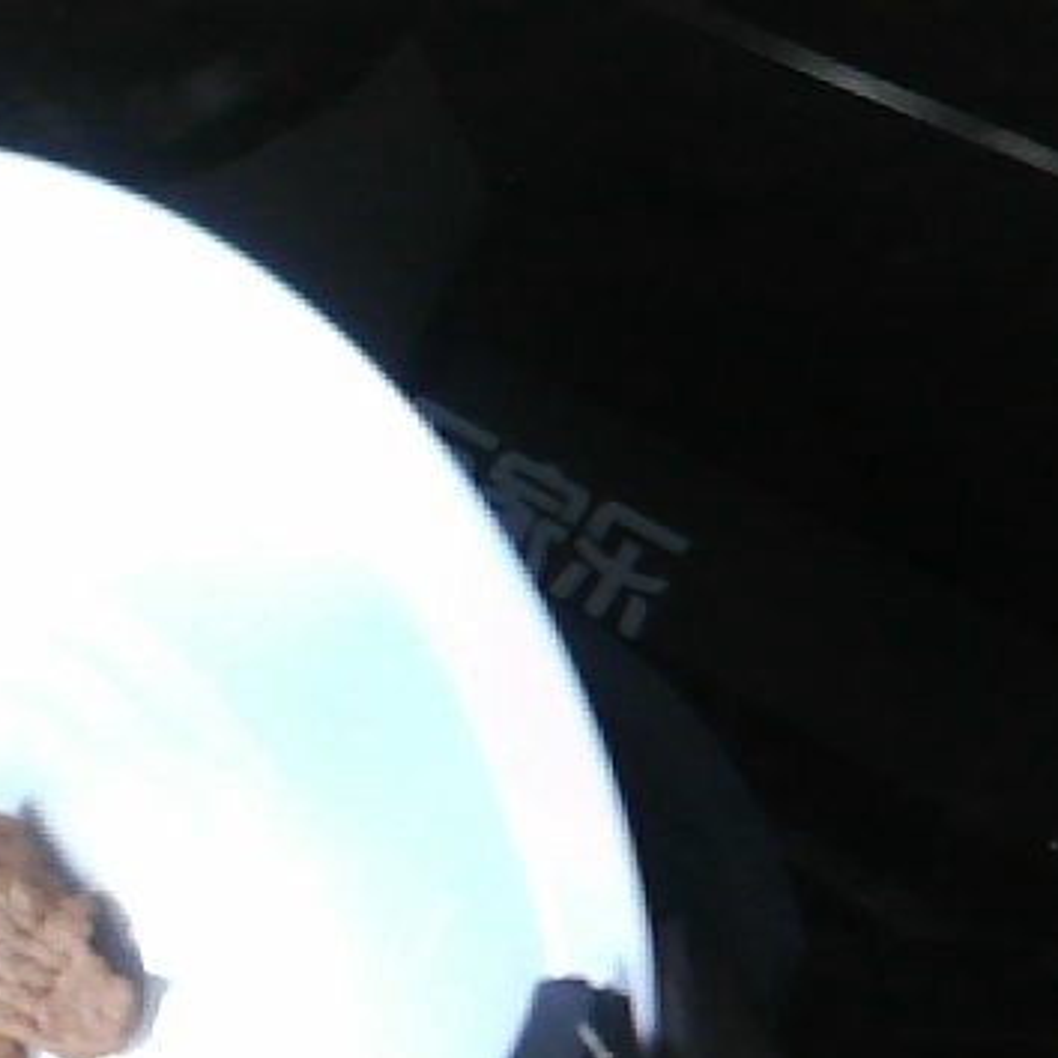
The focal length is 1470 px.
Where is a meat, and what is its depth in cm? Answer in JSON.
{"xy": [28, 978], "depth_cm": 14.6}
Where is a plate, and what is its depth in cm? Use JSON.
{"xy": [61, 524], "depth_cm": 14.2}
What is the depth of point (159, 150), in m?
0.216
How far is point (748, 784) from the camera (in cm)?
17.9
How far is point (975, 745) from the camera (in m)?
0.174
